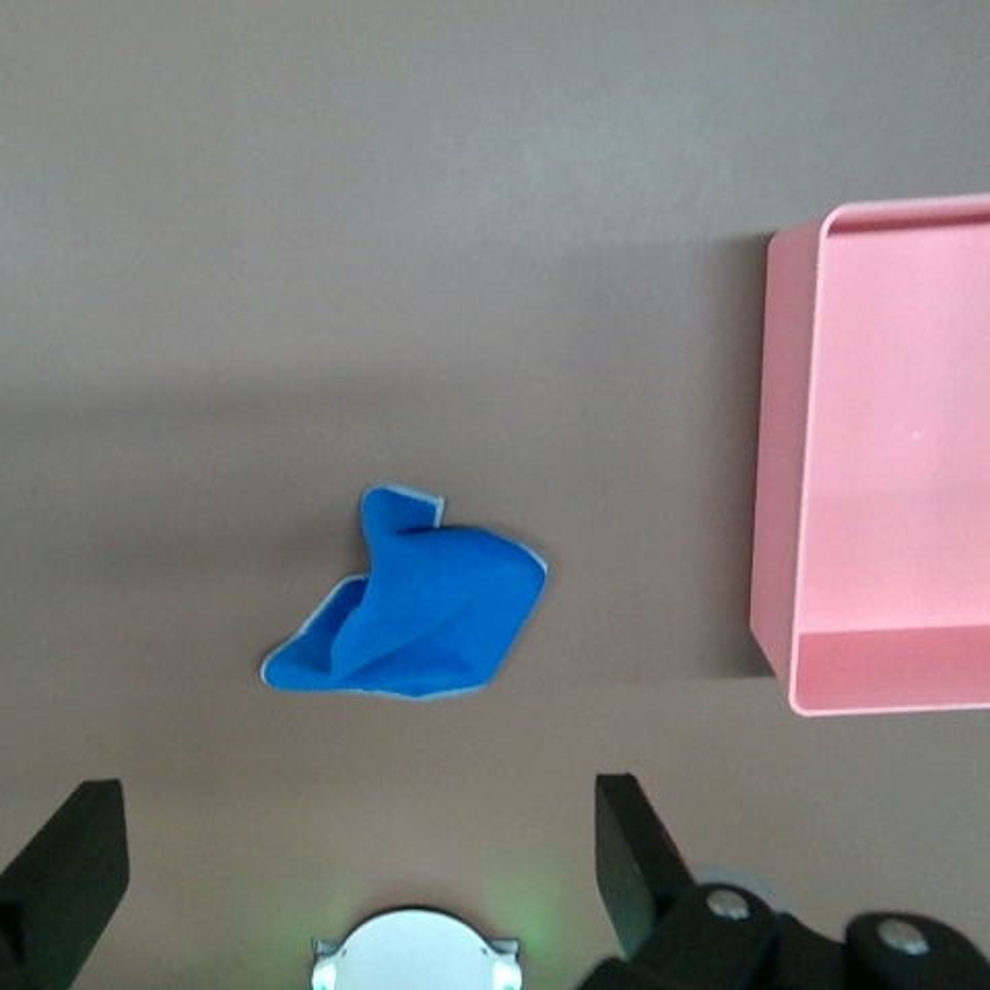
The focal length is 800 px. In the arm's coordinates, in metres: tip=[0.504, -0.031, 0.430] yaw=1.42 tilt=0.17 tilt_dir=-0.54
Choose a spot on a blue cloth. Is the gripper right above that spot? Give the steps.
Blue cloth: pixel (423, 628)
Where the gripper would land: (436, 417)
Offset right in the picture ~ -0.009 m
Offset up in the picture ~ -0.154 m
Picture right, in the arm's axes = (cos(yaw), sin(yaw)) = (cos(1.42), sin(1.42)) = (0.150, 0.989)
Picture up, in the arm's axes = (-sin(yaw), cos(yaw)) = (-0.989, 0.150)
Move = offset right * picture right + offset up * picture up = -0.009 * (0.150, 0.989) + (-0.154) * (-0.989, 0.150) = (0.151, -0.032) m
New position = tip + move = (0.504, -0.031) + (0.151, -0.032) = (0.655, -0.063) m
Distance to move = sqrt(0.151**2 + (-0.032)**2) = 0.154 m
Lined up (within 0.02 m)? 0.154 >= 0.02, so no
